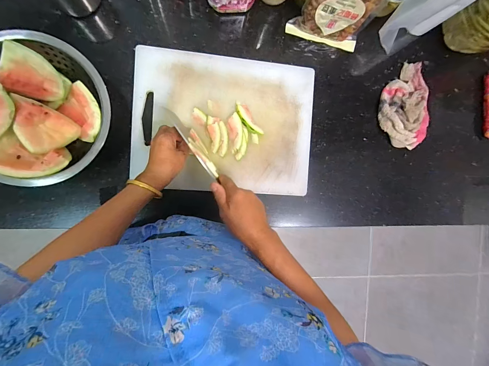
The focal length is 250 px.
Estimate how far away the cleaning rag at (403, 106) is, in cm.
60.1
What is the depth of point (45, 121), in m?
0.429
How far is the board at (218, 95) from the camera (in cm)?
53.6
